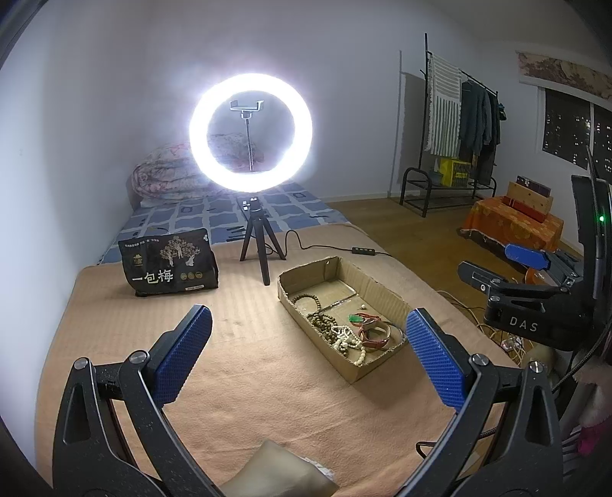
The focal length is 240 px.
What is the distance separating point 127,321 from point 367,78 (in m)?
2.21

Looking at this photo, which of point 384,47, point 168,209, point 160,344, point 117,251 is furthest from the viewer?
point 384,47

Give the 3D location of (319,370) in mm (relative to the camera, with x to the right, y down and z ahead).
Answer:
(21, 211, 346)

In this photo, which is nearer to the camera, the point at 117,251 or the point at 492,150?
the point at 117,251

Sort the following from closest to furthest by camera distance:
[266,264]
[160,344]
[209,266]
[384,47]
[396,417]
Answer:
[160,344] < [396,417] < [209,266] < [266,264] < [384,47]

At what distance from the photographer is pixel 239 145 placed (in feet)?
3.66

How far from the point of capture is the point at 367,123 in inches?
72.22

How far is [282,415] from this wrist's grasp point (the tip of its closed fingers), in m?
0.26

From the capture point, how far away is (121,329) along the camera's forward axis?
0.36 metres

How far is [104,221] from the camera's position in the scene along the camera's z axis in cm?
69.8

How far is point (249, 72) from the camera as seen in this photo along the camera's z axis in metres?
1.30

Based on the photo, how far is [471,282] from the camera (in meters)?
0.15

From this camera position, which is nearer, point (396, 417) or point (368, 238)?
point (396, 417)

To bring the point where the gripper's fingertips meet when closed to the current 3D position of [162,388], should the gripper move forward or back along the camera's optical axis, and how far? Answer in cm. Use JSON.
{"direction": "back", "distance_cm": 7.7}

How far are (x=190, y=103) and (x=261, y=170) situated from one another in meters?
1.28

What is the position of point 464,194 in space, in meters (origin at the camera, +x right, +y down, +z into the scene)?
(2.010, -0.598, 2.487)

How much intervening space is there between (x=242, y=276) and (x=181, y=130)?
1.31 meters

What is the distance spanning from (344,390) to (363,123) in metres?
2.01

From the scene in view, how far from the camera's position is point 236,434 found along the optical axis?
0.23 metres

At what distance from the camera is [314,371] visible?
343 mm

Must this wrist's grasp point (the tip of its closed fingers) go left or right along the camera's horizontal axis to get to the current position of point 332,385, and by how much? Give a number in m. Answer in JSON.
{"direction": "right", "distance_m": 0.041}

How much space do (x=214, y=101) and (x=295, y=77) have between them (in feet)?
4.65

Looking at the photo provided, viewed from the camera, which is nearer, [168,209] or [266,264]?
[266,264]

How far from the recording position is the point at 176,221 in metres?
0.89

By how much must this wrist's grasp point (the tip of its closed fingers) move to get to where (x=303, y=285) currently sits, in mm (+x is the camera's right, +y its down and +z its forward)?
(-8, 62, 388)

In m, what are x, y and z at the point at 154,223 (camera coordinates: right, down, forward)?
(-0.670, -0.081, 0.881)

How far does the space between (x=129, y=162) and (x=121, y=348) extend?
109.1 centimetres
